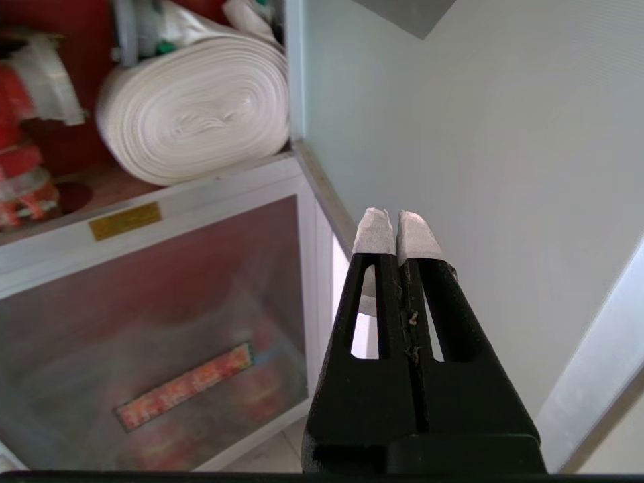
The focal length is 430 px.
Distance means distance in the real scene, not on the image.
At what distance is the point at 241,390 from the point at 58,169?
60.0 centimetres

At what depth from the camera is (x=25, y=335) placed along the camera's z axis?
25.56 inches

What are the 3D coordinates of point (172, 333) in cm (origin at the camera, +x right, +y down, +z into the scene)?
(-26.7, 16.4, 80.5)

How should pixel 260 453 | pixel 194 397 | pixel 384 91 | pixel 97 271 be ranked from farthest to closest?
pixel 260 453
pixel 194 397
pixel 97 271
pixel 384 91

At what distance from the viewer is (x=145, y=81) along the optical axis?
0.59m

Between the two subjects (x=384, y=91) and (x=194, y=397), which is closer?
(x=384, y=91)

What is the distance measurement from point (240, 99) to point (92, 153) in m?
0.26

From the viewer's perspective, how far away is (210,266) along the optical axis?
768 millimetres

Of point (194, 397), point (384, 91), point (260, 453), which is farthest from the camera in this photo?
point (260, 453)

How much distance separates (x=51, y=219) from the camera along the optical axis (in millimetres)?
610

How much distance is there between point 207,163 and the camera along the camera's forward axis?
68.8cm

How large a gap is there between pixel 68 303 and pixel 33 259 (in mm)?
91

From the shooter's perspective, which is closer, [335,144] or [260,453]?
[335,144]

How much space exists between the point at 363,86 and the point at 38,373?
642mm

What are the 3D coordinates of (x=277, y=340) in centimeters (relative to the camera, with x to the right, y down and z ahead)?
(-9.7, 22.2, 99.0)

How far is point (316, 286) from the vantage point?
3.096ft

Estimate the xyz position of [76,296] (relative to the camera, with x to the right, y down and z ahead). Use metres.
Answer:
(-0.354, 0.079, 0.660)

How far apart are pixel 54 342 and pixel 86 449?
288 mm

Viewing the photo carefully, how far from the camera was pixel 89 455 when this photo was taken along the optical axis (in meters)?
0.85

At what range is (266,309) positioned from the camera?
909mm

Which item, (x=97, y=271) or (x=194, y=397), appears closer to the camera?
(x=97, y=271)

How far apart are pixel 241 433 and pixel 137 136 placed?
0.81 meters

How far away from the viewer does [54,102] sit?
56.0cm
